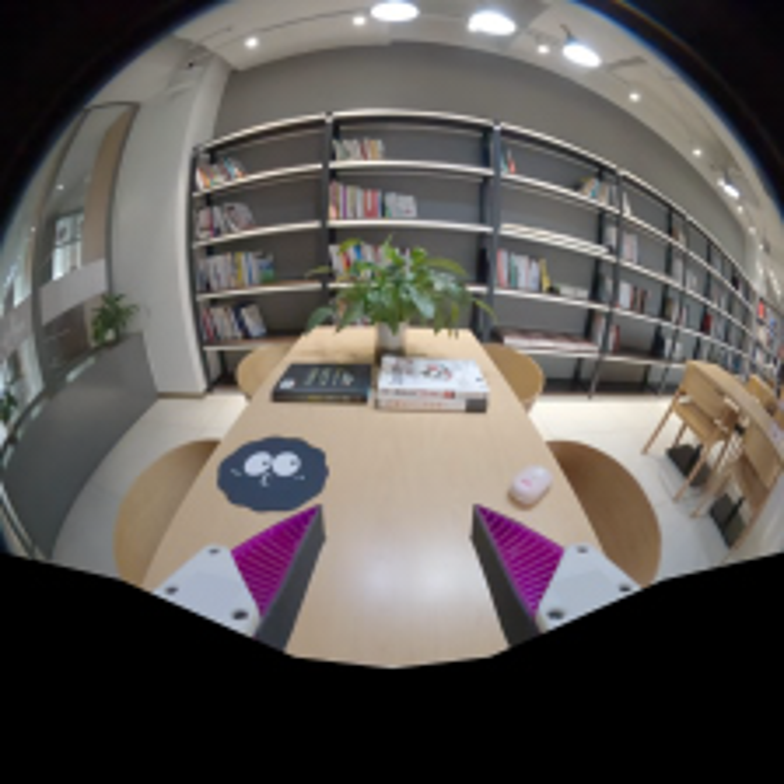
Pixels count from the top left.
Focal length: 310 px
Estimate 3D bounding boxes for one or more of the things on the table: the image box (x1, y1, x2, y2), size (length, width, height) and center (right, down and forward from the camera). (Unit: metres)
pink computer mouse: [511, 466, 553, 508]; [0.084, 0.056, 0.033]; [0.238, 0.162, 0.468] m

